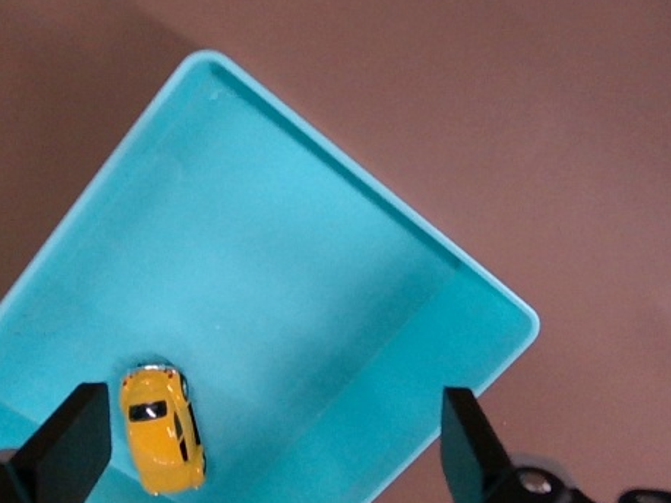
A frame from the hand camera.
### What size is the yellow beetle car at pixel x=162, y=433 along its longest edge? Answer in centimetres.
About 9.3 cm

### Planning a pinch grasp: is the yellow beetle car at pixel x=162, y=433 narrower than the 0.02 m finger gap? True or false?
False

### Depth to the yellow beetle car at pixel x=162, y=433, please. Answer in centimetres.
About 38.2 cm

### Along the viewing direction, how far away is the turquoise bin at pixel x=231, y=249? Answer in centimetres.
About 38.8 cm

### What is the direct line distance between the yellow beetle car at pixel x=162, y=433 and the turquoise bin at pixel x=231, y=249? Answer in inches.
About 5.2 in

